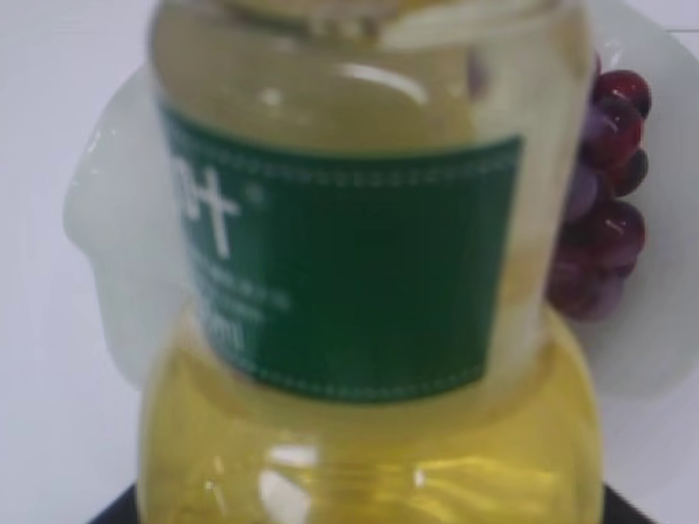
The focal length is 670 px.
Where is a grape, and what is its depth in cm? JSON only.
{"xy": [615, 125], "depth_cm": 18.6}
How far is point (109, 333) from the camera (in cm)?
25.2
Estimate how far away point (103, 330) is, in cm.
25.3
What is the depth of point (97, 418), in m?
0.235
